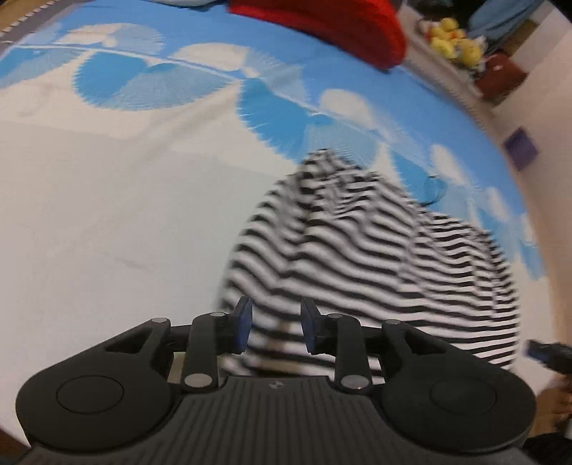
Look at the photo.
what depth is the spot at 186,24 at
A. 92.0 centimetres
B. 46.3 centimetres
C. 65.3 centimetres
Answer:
B
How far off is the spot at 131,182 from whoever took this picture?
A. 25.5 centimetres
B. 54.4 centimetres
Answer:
A
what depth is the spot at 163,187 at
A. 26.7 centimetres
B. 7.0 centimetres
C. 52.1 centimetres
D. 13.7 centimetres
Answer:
A
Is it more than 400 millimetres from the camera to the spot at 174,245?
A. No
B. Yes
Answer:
A
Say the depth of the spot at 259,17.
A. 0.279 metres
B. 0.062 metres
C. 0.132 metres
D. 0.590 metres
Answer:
D
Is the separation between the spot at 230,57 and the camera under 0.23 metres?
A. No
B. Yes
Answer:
A
